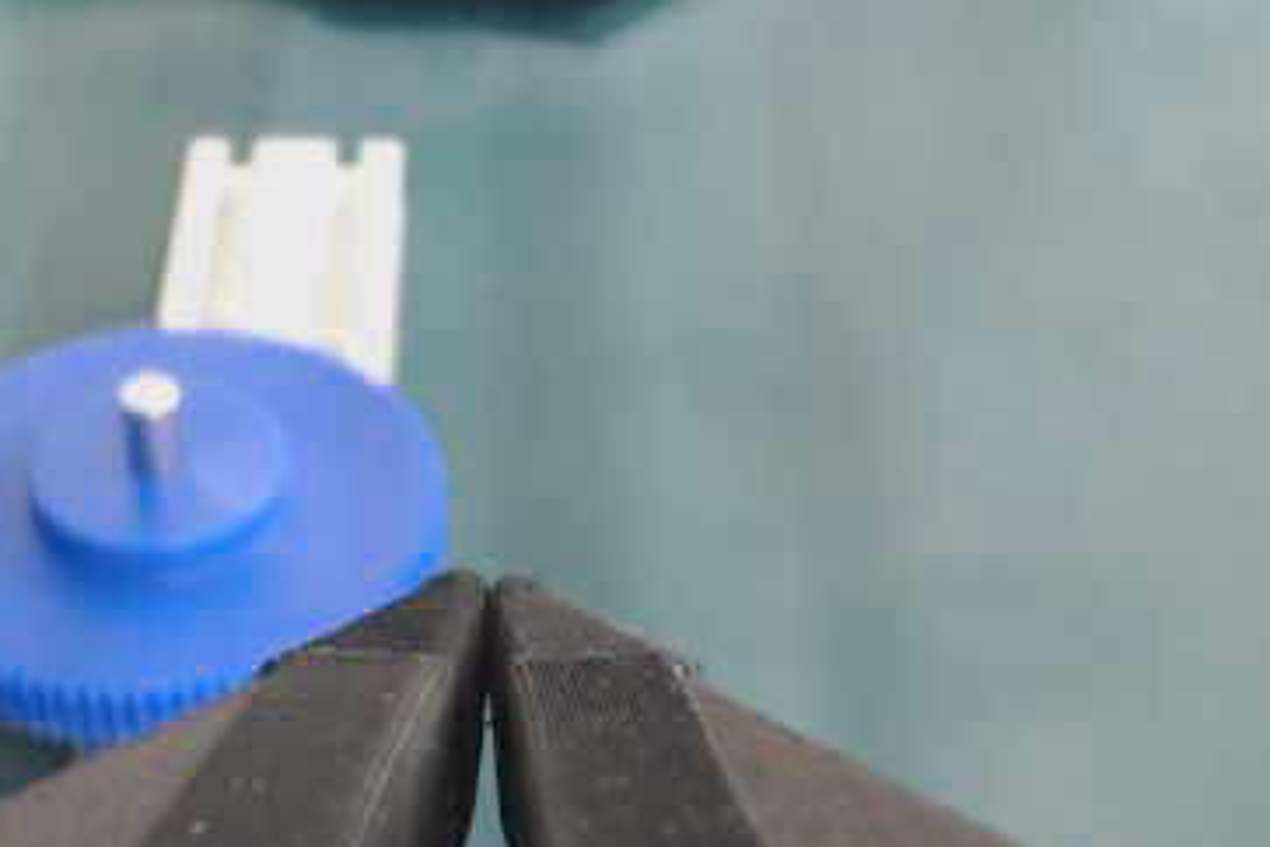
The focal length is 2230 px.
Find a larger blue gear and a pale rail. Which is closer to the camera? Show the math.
Larger blue gear: at (159, 530), depth ≈ 44.7 cm
Pale rail: at (285, 250), depth ≈ 61.3 cm
Comparison: 44.7 < 61.3
Closer to the camera: larger blue gear
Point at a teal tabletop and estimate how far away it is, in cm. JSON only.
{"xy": [1012, 411], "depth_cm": 59.3}
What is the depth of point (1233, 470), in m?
0.575
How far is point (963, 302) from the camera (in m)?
0.634
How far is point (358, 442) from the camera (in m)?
0.476
